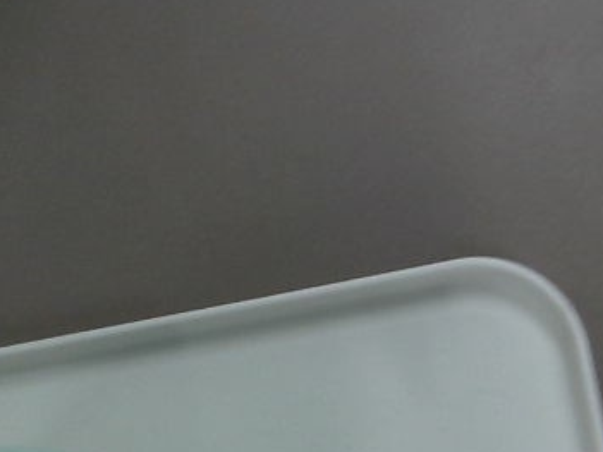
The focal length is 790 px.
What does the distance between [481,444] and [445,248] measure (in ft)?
0.211

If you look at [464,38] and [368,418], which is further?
[464,38]

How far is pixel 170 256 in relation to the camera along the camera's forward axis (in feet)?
0.922

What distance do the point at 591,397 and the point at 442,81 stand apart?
0.118 m

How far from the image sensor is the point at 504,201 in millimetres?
262

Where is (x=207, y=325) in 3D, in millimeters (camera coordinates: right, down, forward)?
(-32, 34, 273)

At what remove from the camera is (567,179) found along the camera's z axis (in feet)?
0.851

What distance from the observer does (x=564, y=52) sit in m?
0.268

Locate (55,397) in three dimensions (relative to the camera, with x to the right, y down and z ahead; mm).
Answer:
(-82, 58, 276)

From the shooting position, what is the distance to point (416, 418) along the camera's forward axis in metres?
0.253

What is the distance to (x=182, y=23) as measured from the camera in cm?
29.8

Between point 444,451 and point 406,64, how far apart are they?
13.2cm

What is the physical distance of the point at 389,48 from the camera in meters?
0.281

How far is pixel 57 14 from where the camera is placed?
1.011 ft

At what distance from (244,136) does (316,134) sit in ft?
0.085

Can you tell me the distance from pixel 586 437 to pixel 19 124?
22.6 centimetres

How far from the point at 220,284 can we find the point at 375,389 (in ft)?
0.210

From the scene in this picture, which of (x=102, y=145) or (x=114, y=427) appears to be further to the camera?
(x=102, y=145)

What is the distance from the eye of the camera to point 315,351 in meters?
0.264

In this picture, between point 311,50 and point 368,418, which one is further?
point 311,50

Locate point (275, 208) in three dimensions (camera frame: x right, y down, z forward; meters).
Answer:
(-0.009, -0.006, 0.277)
